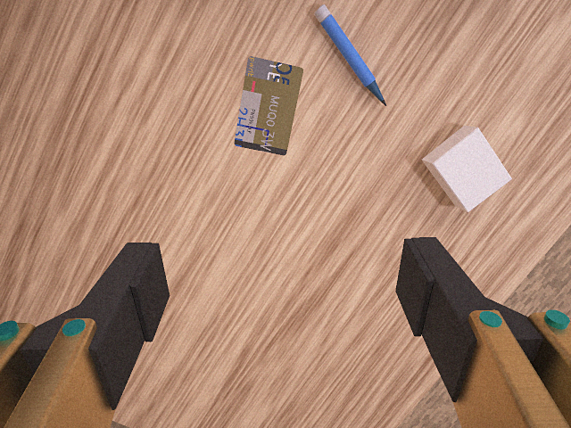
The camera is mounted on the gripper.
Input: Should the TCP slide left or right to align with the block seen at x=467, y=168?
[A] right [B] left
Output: A
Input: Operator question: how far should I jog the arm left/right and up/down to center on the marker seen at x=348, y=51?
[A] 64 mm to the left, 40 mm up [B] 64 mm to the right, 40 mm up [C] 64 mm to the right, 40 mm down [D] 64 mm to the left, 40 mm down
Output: B
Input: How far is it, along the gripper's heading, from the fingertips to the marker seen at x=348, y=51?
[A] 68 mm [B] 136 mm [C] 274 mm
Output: C
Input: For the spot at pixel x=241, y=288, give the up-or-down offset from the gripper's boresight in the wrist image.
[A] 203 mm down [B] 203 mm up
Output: A
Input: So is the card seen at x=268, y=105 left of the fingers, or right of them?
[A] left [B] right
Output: A
